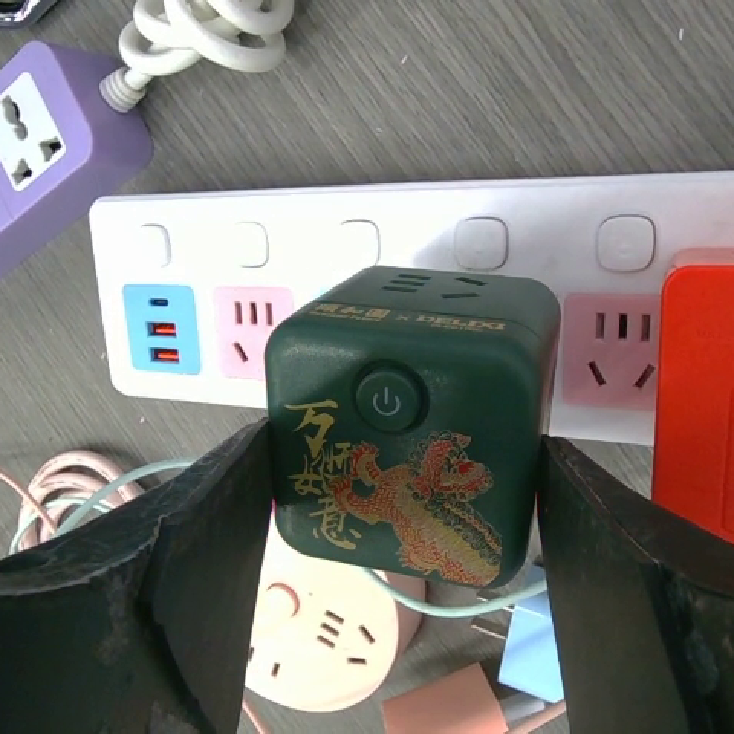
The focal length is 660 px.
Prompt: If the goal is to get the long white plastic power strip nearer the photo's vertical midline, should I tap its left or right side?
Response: right

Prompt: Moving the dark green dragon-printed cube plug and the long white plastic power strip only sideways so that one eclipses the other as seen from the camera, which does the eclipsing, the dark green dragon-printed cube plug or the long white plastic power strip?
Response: the dark green dragon-printed cube plug

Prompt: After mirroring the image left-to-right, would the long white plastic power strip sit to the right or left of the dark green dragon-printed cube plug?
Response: left

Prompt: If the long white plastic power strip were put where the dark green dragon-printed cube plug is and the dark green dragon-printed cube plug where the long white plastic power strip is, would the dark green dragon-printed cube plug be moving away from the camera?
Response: yes

